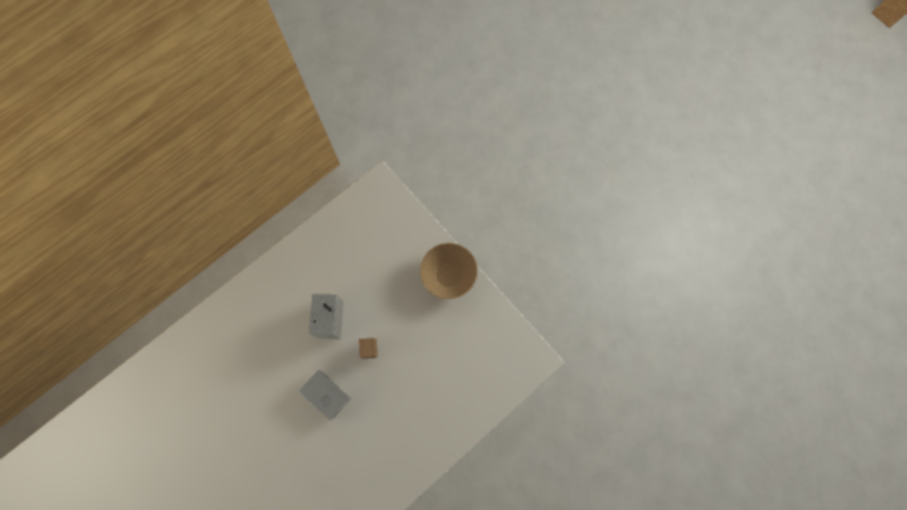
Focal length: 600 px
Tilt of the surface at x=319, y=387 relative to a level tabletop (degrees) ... 1
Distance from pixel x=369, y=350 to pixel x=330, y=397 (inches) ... 4
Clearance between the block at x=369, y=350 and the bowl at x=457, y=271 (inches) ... 5
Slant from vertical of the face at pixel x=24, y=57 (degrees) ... 0
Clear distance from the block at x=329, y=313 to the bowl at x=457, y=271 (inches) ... 6
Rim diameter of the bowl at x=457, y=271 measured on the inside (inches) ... 4
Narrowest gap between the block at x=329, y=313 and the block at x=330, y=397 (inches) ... 2
